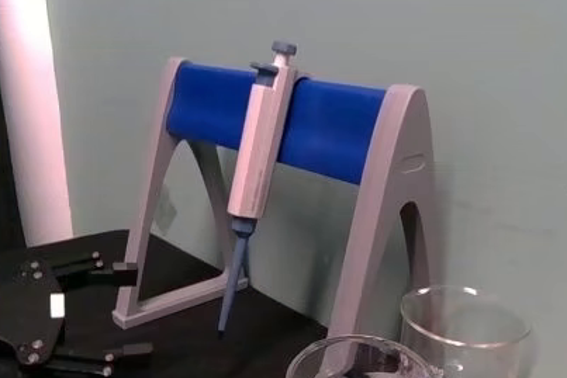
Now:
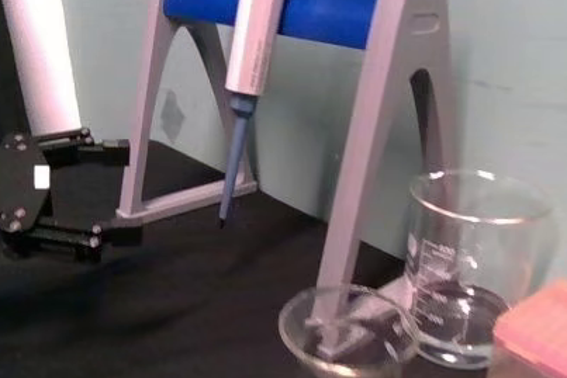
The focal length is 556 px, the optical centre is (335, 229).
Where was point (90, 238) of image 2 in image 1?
[103, 367]
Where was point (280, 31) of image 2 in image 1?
[279, 159]
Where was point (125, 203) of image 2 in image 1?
[122, 304]
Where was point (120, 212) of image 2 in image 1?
[116, 314]
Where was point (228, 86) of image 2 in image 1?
[230, 210]
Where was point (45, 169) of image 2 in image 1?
[60, 297]
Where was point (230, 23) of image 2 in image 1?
[230, 147]
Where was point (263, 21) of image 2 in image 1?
[264, 153]
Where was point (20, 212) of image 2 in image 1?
[38, 344]
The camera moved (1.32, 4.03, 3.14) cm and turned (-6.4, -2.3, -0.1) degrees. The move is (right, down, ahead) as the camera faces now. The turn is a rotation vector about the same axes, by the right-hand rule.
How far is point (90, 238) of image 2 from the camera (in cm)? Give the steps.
Same point in image 1: (103, 367)
Lens distortion: small
Without the rotation = (103, 367) rotated by (6.4, 2.3, 0.1) degrees = (133, 301)
Parallax in y = 301 - 238 = 63 px
Pixels from centre = 301 - 229 = 72 px
Depth = (focal length * move down - pixels from centre * move ahead) / parallax = (556 * 4.03 - 72 * 3.14) / 63 = (2240.68 - 226.08) / 63 = 2014.6 / 63 = 32.0 cm
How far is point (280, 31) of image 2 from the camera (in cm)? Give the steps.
Same point in image 1: (279, 159)
Lens distortion: small
Without the rotation = (279, 159) rotated by (6.4, 2.3, 0.1) degrees = (301, 95)
Parallax in y = 95 - 31 = 64 px
Pixels from centre = 95 - 229 = -134 px
Depth = (focal length * move down - pixels from centre * move ahead) / parallax = (556 * 4.03 - (-134) * 3.14) / 64 = (2240.68 - (-420.76)) / 64 = 2661.44 / 64 = 41.6 cm
